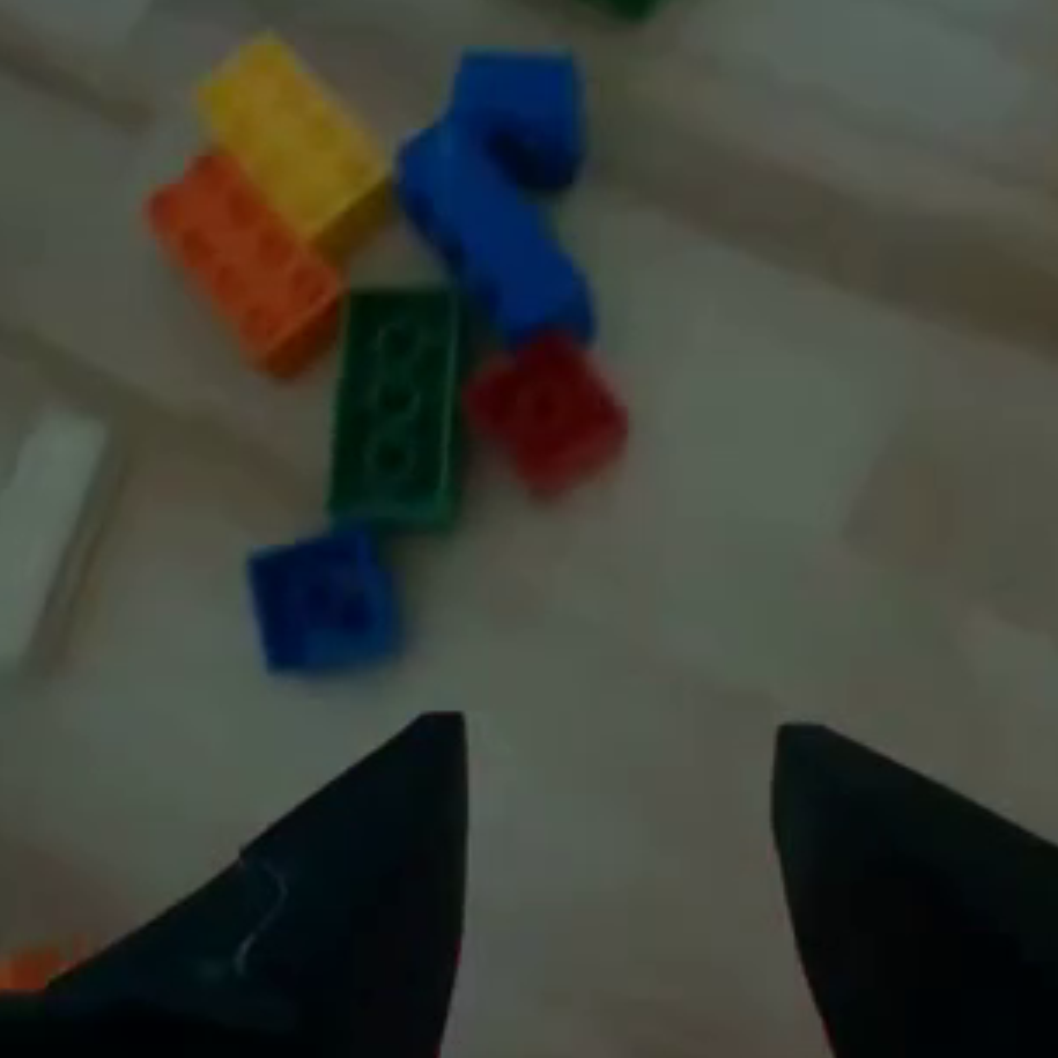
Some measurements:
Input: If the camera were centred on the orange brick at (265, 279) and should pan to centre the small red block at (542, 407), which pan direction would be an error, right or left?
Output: left
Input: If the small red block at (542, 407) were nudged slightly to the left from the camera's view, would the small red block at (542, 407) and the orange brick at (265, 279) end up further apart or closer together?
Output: closer together
